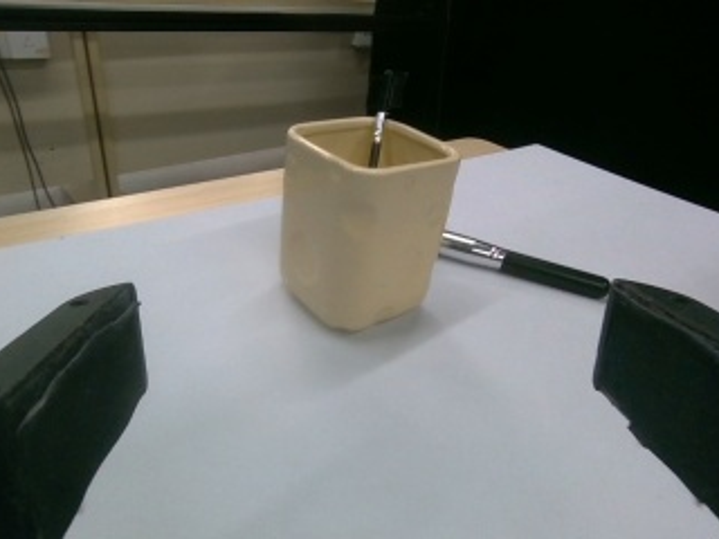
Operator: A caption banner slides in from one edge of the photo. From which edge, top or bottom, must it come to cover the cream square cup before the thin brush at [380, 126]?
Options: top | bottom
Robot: bottom
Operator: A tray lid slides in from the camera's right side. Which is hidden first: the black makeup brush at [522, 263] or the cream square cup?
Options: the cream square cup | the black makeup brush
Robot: the black makeup brush
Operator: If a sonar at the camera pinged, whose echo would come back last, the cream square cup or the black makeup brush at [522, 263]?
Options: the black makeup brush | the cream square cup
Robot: the black makeup brush
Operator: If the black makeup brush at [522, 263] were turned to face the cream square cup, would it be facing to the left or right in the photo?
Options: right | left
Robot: left
